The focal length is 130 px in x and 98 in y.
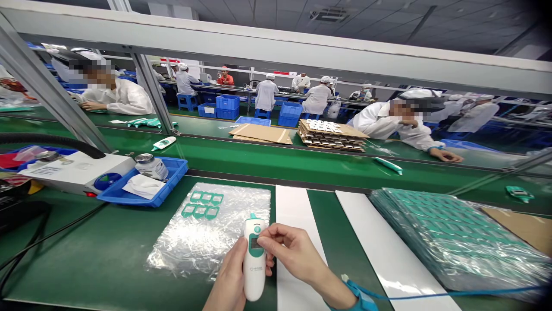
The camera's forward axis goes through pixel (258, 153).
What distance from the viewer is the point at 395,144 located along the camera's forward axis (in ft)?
3.679

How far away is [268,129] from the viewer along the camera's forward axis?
3.113 ft

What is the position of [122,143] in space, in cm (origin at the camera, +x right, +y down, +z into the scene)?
(-129.9, -12.8, 128.5)

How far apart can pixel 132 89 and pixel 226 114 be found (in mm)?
2097

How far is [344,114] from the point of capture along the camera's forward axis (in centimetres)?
446.9

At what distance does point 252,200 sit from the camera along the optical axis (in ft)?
1.312

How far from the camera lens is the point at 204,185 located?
42.1 centimetres

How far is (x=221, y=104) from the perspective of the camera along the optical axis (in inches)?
112.85

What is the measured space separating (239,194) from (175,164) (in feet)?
0.893

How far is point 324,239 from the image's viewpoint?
337mm

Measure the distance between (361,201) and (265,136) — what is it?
598mm

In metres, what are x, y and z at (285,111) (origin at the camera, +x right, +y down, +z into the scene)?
(0.570, -1.141, 2.725)

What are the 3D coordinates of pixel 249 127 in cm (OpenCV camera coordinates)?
(-5.5, -23.9, 94.0)

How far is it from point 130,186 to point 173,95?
4.997 m

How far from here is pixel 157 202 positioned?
0.366 metres

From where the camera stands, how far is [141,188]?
0.397 meters
